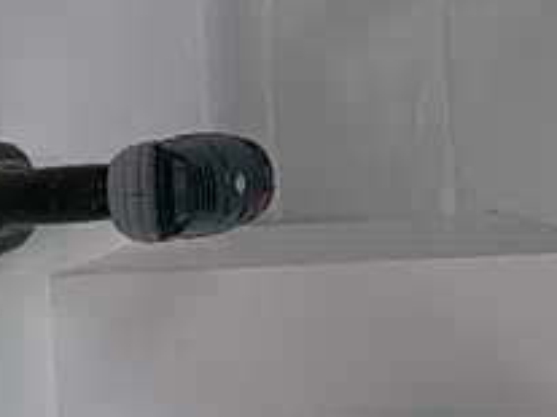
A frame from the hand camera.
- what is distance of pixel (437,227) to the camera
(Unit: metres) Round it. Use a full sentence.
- Measured from the camera, pixel (437,227) is 0.56 metres away.
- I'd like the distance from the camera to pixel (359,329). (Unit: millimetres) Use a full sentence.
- The estimated depth of pixel (359,329) from the camera is 401 millimetres.
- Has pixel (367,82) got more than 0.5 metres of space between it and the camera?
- yes
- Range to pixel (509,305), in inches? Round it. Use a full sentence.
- From the viewpoint of this photo, pixel (509,305) is 15 inches away.
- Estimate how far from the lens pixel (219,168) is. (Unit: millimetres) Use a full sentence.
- In this image, the depth of pixel (219,168) is roughly 259 millimetres.
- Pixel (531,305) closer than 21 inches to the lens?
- yes
